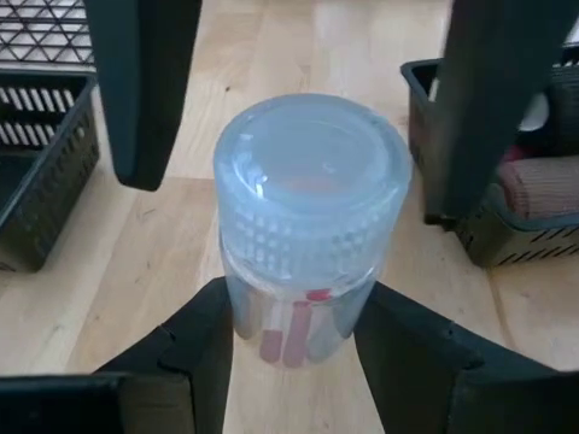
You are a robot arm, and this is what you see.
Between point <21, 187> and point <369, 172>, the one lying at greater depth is point <21, 187>.
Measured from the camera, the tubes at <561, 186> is one hundred seventy-nine millimetres away.
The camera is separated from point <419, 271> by one hundred ninety-six millimetres.
